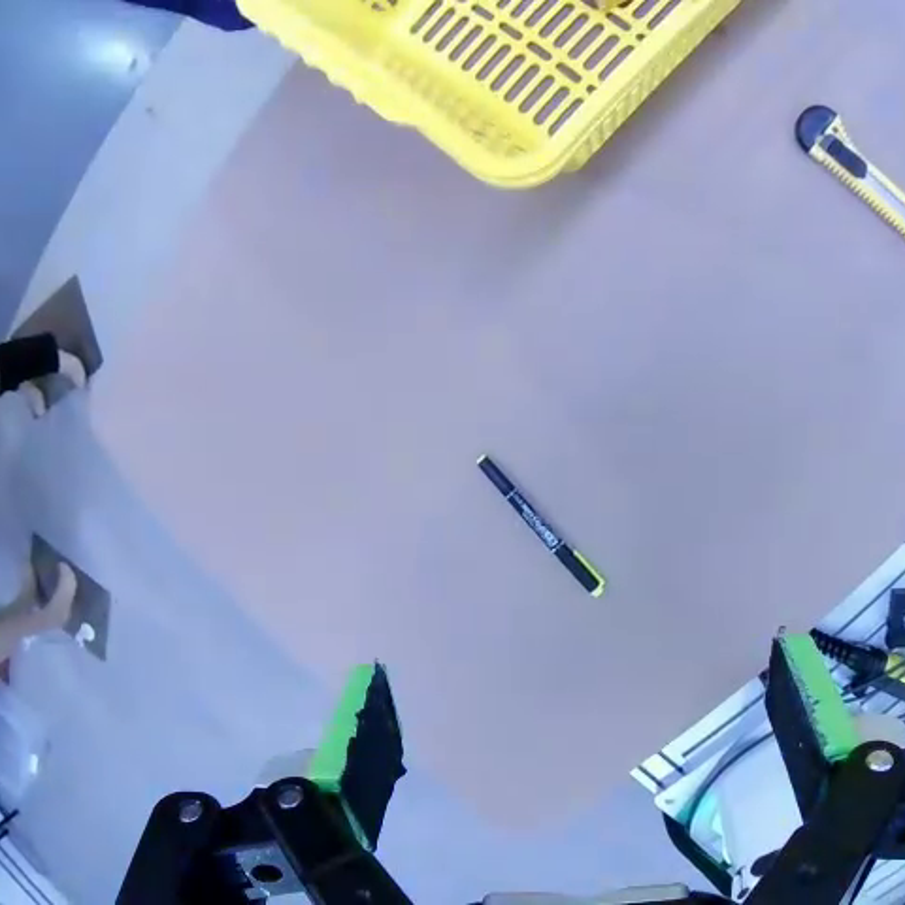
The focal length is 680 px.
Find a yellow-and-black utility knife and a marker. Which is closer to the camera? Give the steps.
Yellow-and-black utility knife: at (824, 140), depth ≈ 39.7 cm
Marker: at (577, 564), depth ≈ 49.7 cm
Compare the depths: 39.7 < 49.7
Answer: yellow-and-black utility knife
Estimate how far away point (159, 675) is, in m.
1.71
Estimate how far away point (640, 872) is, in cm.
154.0
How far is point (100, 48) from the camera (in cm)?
141.2
